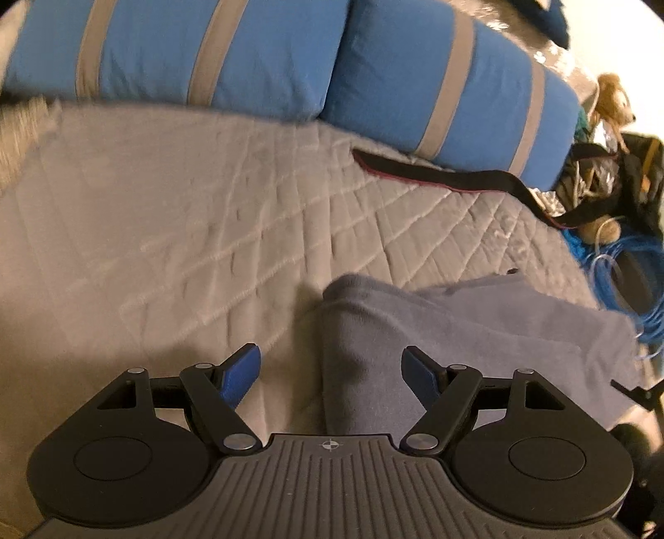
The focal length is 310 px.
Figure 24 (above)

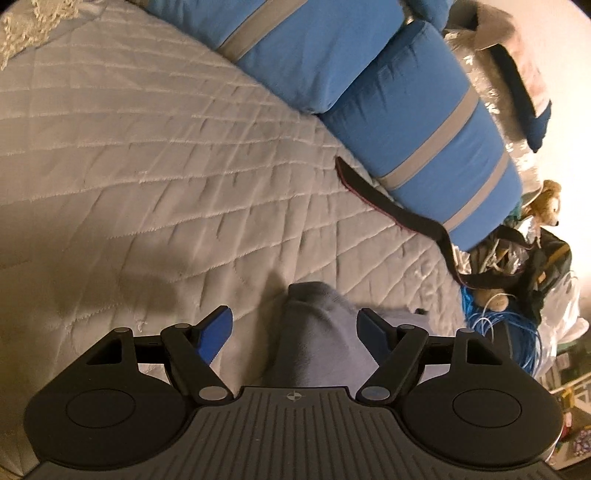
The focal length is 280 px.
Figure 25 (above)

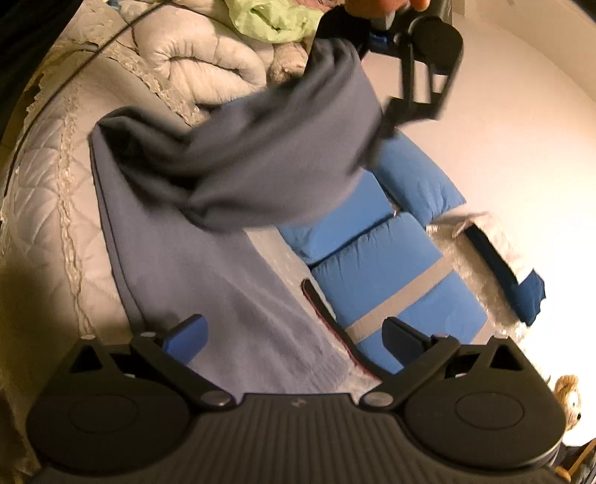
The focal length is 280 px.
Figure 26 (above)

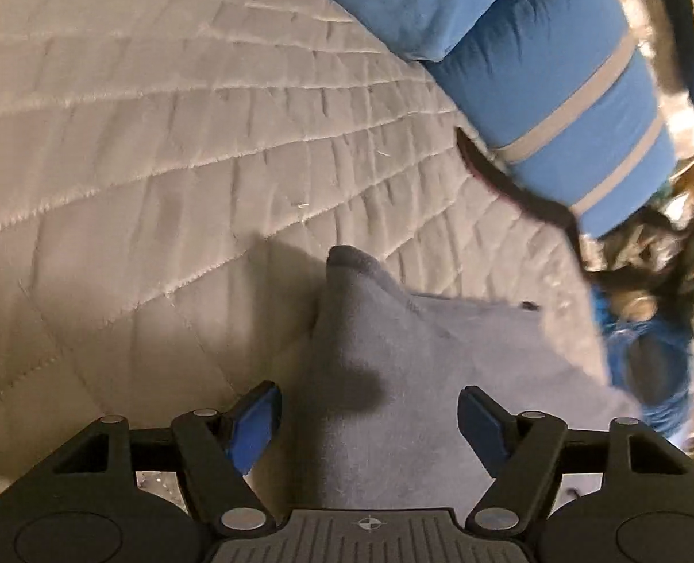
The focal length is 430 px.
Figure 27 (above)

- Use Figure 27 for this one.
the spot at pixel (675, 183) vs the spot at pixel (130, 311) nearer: the spot at pixel (130, 311)
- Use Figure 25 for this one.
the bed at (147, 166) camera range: 19.7 cm
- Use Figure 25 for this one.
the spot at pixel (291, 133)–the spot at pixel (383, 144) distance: 21.0 cm
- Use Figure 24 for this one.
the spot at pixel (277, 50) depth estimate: 35.9 cm
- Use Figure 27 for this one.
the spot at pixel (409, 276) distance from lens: 26.6 cm
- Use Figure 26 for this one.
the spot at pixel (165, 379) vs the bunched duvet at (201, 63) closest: the spot at pixel (165, 379)
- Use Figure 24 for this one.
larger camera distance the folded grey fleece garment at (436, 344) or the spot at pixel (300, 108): the spot at pixel (300, 108)
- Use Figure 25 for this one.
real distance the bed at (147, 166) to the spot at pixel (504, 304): 89.4 cm
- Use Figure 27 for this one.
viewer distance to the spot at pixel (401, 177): 31.3 cm
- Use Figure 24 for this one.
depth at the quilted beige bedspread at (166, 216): 25.1 cm
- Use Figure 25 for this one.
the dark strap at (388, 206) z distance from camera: 51.0 cm
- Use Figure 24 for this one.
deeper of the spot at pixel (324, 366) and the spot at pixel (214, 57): the spot at pixel (214, 57)
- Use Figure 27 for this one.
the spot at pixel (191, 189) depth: 16.6 cm
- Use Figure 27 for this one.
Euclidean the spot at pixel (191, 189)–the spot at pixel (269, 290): 5.4 cm
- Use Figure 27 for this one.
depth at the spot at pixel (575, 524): 5.3 cm
